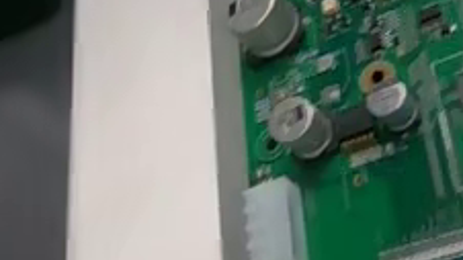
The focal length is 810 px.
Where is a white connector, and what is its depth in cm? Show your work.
Location: (275, 222)
Endpoints: (247, 232), (304, 226)
Size in the image = sqrt((304 - 247)^2 + (232 - 226)^2) = 57 px
Physical size ≈ 1.4 cm
Distance = focal length * physical size / size in the image = 810 * 1.4 / 57 = 19.9 cm
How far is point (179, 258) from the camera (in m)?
0.423
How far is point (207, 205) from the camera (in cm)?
42.8
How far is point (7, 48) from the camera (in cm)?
189.0
